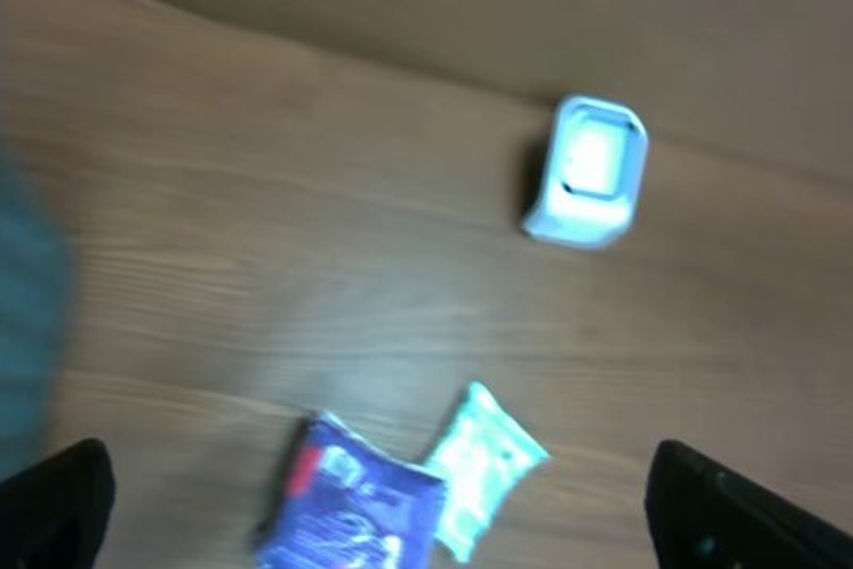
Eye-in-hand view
(1) What is the lateral distance, with direction, from the gripper tips to the plastic packet at pixel <487, 452>?
Solution: Right: 10 cm
(2) how far the purple pack at pixel <360, 512> from gripper fingers
Solution: 32 cm
(3) How much does the wrist need to advance for the fingertips to be even with the plastic packet at pixel <487, 452>?
Solution: 28 cm
